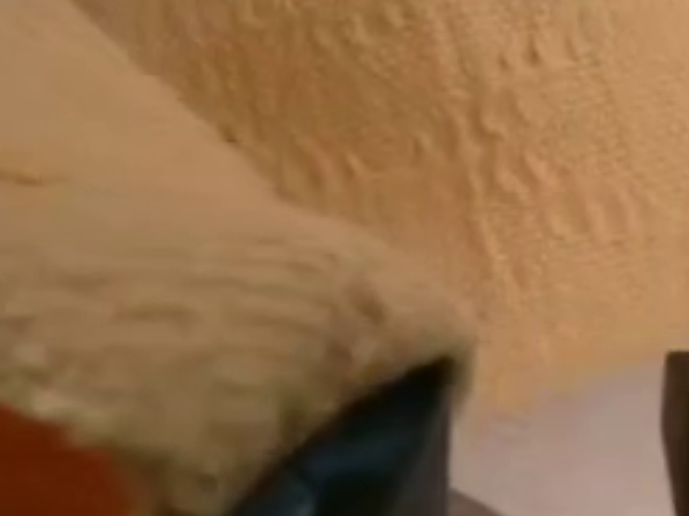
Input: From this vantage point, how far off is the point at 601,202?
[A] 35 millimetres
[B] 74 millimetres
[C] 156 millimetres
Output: [C]
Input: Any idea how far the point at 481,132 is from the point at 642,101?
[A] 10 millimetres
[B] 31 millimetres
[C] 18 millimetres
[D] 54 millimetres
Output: [B]
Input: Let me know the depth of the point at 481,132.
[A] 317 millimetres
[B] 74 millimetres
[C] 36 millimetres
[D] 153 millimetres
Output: [D]
